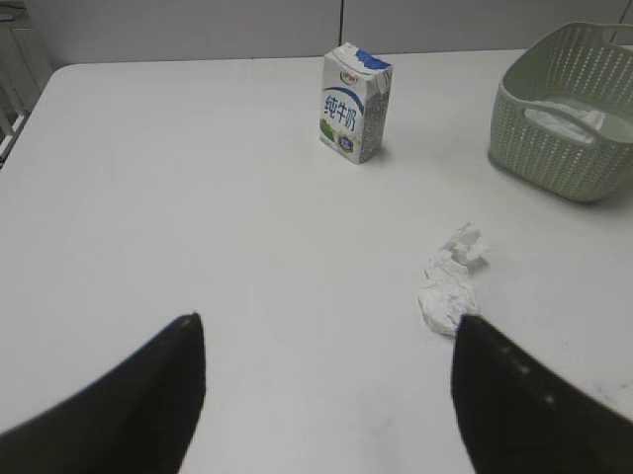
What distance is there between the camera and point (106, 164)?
0.521 meters

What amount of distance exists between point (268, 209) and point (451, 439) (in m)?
0.259

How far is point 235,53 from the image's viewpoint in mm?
660

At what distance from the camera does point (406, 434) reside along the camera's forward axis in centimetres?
34.0

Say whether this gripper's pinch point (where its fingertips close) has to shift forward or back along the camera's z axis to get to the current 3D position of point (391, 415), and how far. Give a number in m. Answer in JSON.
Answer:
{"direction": "forward", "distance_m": 0.229}

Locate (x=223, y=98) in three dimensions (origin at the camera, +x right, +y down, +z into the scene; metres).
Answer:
(-0.121, -0.154, 0.606)

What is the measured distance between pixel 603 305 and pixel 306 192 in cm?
28.6

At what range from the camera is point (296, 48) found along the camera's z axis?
665mm

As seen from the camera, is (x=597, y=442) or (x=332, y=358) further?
(x=332, y=358)

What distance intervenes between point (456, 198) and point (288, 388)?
25.8 cm

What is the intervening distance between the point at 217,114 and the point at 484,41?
38.7 centimetres

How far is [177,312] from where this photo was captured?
401mm

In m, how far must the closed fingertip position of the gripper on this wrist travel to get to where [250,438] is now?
0.251

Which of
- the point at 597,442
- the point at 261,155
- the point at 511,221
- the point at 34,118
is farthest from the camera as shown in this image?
the point at 34,118

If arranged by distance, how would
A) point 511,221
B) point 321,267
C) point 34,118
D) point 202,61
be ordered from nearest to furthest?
point 321,267, point 511,221, point 34,118, point 202,61

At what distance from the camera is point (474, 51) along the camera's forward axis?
69.0cm

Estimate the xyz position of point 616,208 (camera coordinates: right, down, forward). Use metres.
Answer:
(0.297, -0.013, 0.490)

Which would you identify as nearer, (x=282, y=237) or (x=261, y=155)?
(x=282, y=237)

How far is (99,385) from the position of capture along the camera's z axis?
0.280ft

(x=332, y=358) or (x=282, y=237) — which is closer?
(x=332, y=358)

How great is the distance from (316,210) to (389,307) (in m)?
0.126

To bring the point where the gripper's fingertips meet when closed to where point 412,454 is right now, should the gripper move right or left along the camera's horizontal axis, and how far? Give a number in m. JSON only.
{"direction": "right", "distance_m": 0.061}

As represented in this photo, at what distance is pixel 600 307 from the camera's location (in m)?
0.412

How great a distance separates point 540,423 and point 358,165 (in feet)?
1.510

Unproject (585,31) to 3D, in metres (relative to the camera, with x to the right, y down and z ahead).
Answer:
(0.298, -0.214, 0.550)

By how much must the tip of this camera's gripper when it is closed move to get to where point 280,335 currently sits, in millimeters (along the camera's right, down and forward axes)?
(-34, 59, 269)

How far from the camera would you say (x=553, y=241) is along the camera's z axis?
460 mm
